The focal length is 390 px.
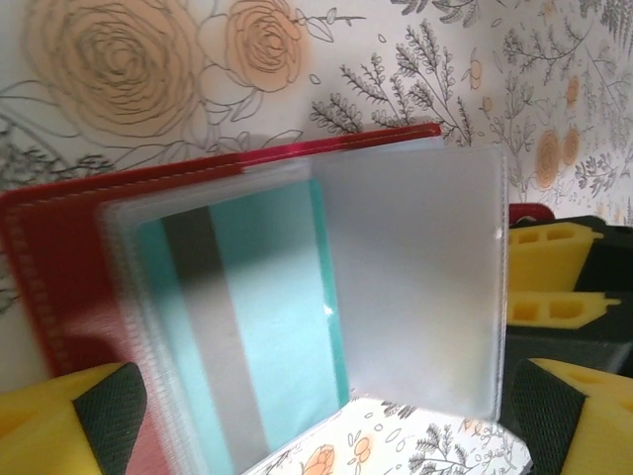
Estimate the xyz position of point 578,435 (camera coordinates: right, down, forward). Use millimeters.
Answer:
(48, 37, 71)

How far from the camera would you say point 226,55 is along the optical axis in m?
0.110

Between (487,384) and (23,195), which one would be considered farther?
(487,384)

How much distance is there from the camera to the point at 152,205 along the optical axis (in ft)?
0.310

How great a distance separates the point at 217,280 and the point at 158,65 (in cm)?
5.8

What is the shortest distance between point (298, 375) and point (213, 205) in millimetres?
65

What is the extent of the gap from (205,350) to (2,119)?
72mm

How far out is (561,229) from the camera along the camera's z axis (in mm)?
166

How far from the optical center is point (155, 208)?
95 millimetres

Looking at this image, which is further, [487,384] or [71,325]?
[487,384]

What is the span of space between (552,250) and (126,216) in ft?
0.518

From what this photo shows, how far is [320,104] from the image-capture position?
5.23 inches

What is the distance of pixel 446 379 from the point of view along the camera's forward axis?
4.88 inches

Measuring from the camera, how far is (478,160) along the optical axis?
0.096 metres

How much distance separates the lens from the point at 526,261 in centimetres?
16.5

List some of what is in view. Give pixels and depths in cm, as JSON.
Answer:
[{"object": "flat red folding card holder", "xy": [60, 266], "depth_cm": 8.7}]

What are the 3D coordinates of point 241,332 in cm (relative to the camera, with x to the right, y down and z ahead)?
(-2.3, 2.8, 11.4)

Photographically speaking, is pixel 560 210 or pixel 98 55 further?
pixel 560 210
